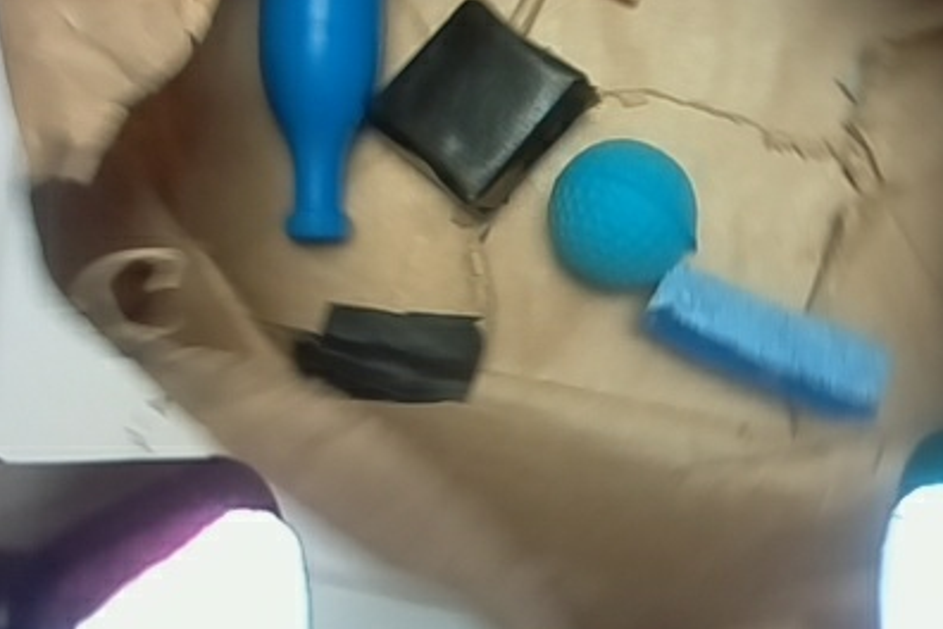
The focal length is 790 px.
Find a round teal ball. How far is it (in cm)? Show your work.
Position in the image: (625, 198)
Edges: (548, 215), (696, 215)
Size in pixels = 696 − 548 = 148 px
Actual size ≈ 4.0 cm
Depth = focal length × actual size / size in pixels = 790 × 4.0 / 148 = 21.4 cm
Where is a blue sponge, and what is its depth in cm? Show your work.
Position in the image: (767, 346)
Edges: (653, 299), (883, 390)
Size in pixels = √((883 − 653)² + (390 − 299)²) = 247 px
Actual size ≈ 6.7 cm
Depth = focal length × actual size / size in pixels = 790 × 6.7 / 247 = 21.4 cm
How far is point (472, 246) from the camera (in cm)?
23.2
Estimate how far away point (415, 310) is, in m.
0.232
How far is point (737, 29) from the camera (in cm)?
23.8
